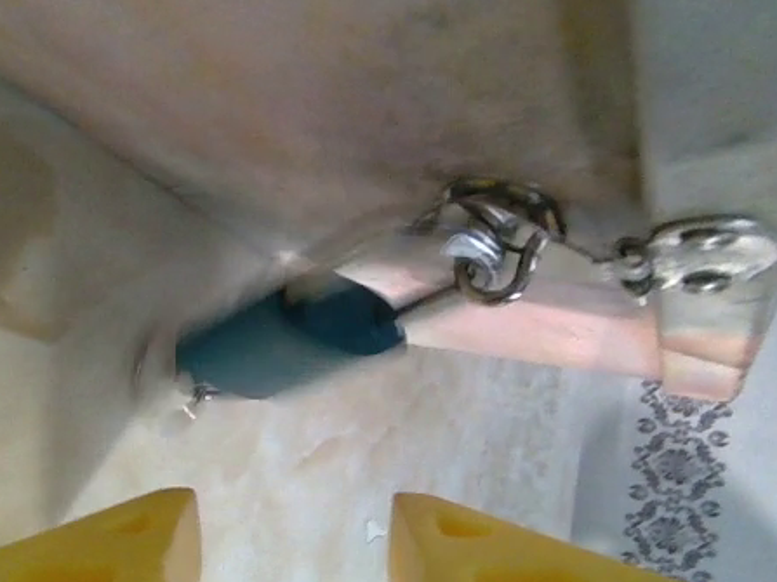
With respect to the small metal clasp at (x=692, y=257), the fingertips show up on the left side of the frame.
For the small metal clasp at (x=692, y=257) to get to the padlock at (x=292, y=341), it must be dragged across the image to the left.
